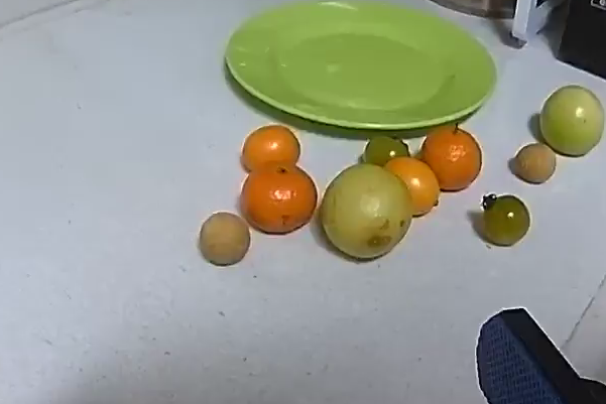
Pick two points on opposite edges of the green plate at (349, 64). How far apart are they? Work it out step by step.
Physical size ≈ 21.7 cm
Edges: (225, 56), (495, 74)
Size in pixels = √((495 - 225)² + (74 - 56)²) = 271 px
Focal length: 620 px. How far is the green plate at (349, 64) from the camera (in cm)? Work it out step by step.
Depth = focal length × physical size / size in pixels = 620 × 21.7 / 271 = 49.6 cm
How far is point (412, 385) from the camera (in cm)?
25.8
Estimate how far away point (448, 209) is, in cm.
35.6
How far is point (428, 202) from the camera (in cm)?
34.2
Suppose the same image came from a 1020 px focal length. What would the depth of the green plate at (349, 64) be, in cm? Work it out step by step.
Depth = focal length × physical size / size in pixels = 1020 × 21.7 / 271 = 81.7 cm
